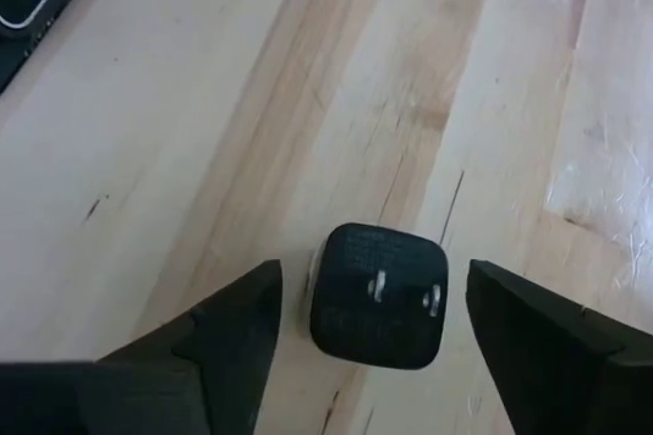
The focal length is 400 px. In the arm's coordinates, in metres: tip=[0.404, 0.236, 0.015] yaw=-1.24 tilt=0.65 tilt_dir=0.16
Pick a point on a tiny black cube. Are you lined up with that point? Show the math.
Tiny black cube: pixel (365, 258)
Spot straight below the gripper: (384, 281)
Error right in the image ~ -0.007 m
Error up in the image ~ 0.004 m
Image right, in the arm's axes = (cos(yaw), sin(yaw)) = (cos(-1.24), sin(-1.24)) = (0.325, -0.946)
Image up, in the arm's axes = (-sin(yaw), cos(yaw)) = (0.946, 0.325)
Move = error right * image right + error up * image up = -0.007 * (0.325, -0.946) + 0.004 * (0.946, 0.325) = (0.002, 0.008) m
New position = tip + move = (0.404, 0.236) + (0.002, 0.008) = (0.406, 0.244) m
Distance to move = sqrt(0.002**2 + 0.008**2) = 0.008 m
Lined up (within 0.02 m)? 0.008 < 0.02, so yes
